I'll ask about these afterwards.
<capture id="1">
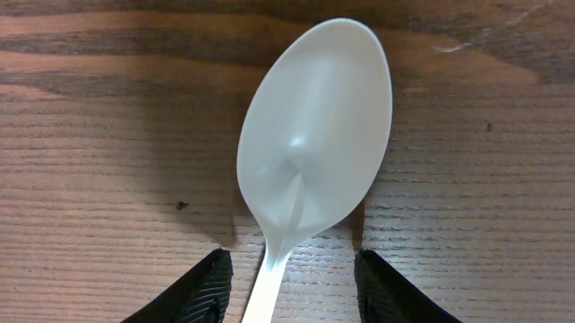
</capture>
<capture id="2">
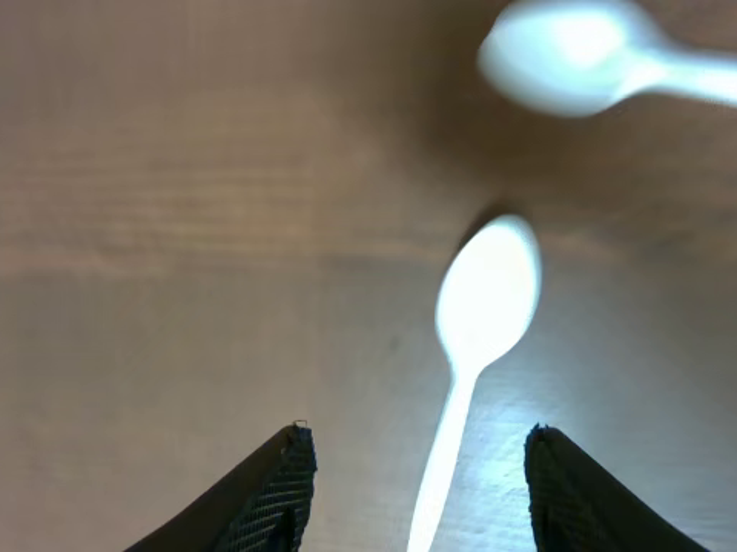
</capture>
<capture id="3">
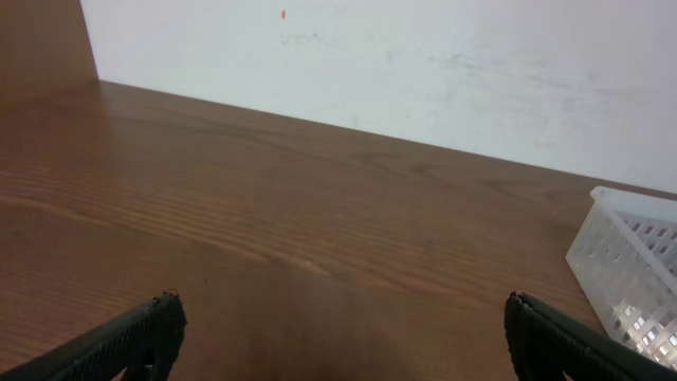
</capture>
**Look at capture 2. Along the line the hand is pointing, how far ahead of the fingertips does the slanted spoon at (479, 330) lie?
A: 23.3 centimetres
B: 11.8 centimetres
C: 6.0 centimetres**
B

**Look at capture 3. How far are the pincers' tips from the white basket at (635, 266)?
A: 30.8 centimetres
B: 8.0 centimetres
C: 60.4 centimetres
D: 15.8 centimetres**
A

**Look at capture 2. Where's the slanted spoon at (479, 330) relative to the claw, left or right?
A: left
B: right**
B

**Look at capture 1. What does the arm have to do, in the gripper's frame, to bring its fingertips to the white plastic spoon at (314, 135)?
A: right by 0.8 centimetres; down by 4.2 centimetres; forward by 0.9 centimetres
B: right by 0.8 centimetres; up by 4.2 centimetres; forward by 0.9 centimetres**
B

